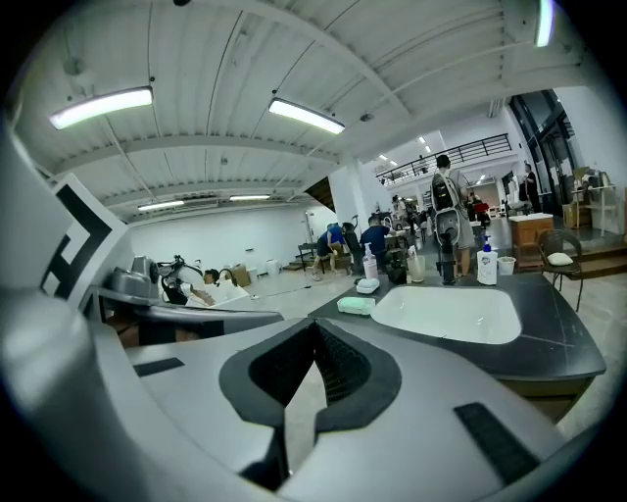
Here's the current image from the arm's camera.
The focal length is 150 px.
1. Tell me the distance from the viewpoint to the point at (250, 285). Answer in a sentence.
The depth is 4.12 m.
2. The point at (356, 262) is it farther from camera than the point at (338, 161)? Answer yes or no.
No.
3. Between the point at (306, 296) and the point at (250, 285), what's the distance? Tell me briefly.
2.35 m
4. How far off is the point at (315, 277) from whoever took this picture? Answer in a sentence.
The camera is 3.64 m from the point at (315, 277).
